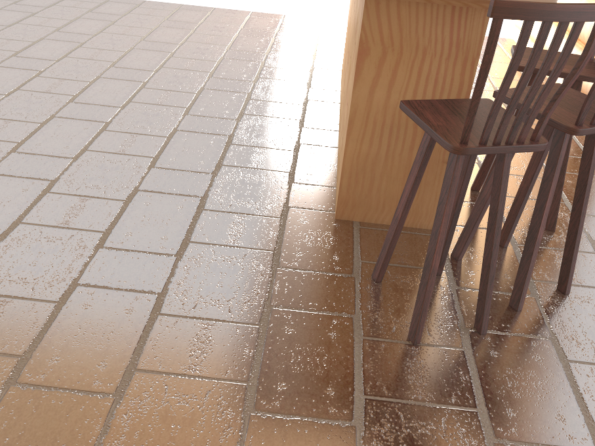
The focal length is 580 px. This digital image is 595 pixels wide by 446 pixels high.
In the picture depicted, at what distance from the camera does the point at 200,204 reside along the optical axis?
307cm

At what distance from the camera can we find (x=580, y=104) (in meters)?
2.32

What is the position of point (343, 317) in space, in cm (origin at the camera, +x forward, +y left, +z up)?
(241, -19, -39)

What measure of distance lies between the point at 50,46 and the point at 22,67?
0.59 m

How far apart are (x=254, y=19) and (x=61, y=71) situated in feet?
8.52

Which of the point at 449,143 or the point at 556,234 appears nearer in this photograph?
the point at 449,143

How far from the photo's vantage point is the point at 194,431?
189 cm

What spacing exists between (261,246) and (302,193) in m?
0.58

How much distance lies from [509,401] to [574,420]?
226 mm

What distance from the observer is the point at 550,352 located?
92.1 inches

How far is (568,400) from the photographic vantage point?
83.9 inches

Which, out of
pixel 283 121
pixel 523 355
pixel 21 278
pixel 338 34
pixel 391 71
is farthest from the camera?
pixel 338 34

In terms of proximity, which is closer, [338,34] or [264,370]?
[264,370]

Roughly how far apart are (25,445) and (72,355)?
0.38 m

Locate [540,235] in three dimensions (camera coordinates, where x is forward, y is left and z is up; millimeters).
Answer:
(2397, -1006, -50)

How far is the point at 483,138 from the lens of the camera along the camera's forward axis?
1.88m

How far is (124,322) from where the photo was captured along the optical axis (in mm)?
2286

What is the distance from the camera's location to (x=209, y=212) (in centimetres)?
301

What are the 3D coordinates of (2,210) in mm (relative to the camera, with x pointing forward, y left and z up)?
(2877, 1455, 63)

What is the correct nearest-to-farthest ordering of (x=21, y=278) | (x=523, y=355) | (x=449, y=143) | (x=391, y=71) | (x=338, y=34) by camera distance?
1. (x=449, y=143)
2. (x=523, y=355)
3. (x=21, y=278)
4. (x=391, y=71)
5. (x=338, y=34)

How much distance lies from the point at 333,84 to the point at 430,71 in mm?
2312

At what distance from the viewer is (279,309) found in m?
2.42

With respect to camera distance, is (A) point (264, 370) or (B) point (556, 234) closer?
(A) point (264, 370)
